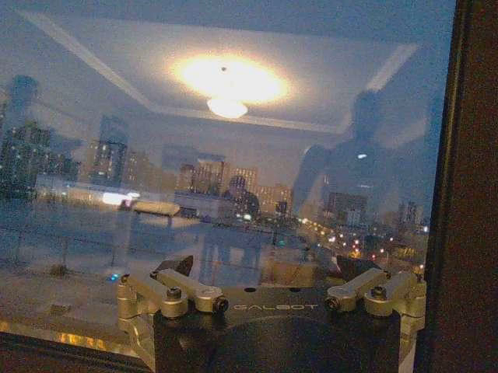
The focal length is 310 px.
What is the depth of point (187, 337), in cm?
11.8
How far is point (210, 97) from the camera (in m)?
0.570
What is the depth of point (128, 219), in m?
0.578
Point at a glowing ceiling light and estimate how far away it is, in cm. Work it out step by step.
Position in the image: (226, 108)
Edges: (207, 104), (246, 112)
Apparent size = sqrt((246 - 207)^2 + (112 - 104)^2) = 40 px
True size ≈ 7.4 cm
Depth = focal length * true size / apparent size = 310 * 7.4 / 40 = 57.4 cm
